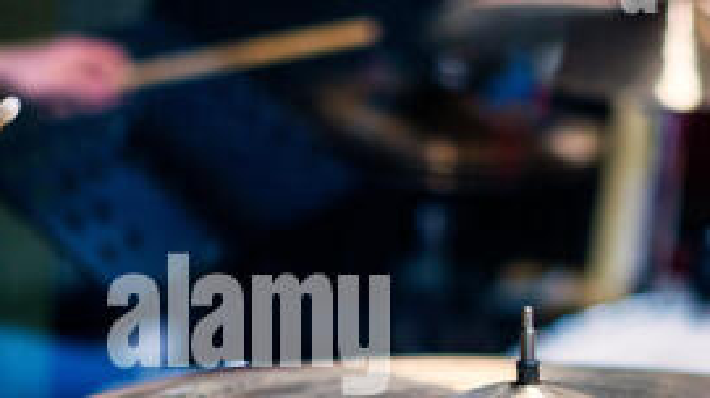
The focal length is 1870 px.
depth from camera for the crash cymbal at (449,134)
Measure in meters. 2.546
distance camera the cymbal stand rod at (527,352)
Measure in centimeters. 134.3
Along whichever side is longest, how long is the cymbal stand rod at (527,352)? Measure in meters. 0.054
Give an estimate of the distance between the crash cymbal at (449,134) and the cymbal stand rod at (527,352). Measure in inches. 48.9
